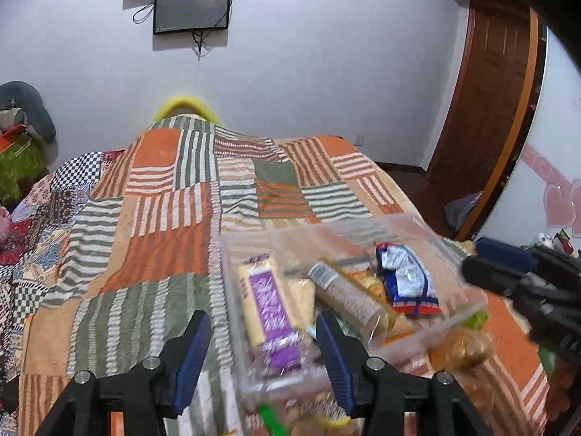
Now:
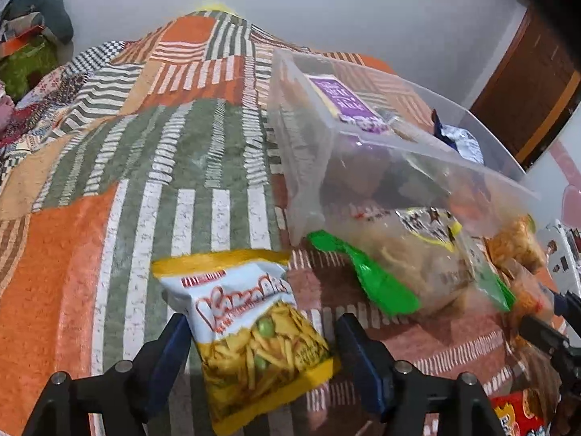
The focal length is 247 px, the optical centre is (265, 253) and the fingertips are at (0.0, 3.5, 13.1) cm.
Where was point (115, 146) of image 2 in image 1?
[118, 331]
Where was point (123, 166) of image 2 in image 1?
[129, 355]
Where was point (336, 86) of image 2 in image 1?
[269, 286]
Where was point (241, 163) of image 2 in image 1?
[212, 345]
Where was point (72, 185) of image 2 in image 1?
[93, 361]
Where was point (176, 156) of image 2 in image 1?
[165, 349]
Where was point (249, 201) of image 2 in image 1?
[222, 383]
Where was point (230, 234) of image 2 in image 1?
[213, 418]
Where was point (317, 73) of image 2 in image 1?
[258, 258]
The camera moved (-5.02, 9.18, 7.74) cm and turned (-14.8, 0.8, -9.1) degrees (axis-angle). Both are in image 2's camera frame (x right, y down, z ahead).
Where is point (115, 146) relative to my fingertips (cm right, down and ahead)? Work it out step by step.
Match in image 1: (118, 331)
Lens distortion: too large to triangulate
Depth ≈ 16.9 cm
Right of the camera ≈ -12.9 cm
Down from the camera ≈ -9.1 cm
From the fingertips = (right, down, depth) − fingertips = (-12.9, -9.1, 16.9) − (0.0, 3.5, 13.1) = (-12.9, -12.6, 3.8) cm
Would the fingertips close on that exact spot? no
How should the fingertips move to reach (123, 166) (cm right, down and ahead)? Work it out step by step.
Match in image 1: (129, 355)
Lens distortion: too large to triangulate
Depth ≈ 15.6 cm
Right of the camera ≈ -10.7 cm
Down from the camera ≈ -6.5 cm
From the fingertips = (right, down, depth) − fingertips = (-10.7, -6.5, 15.6) − (0.0, 3.5, 13.1) = (-10.7, -10.0, 2.5) cm
Would the fingertips close on that exact spot? no
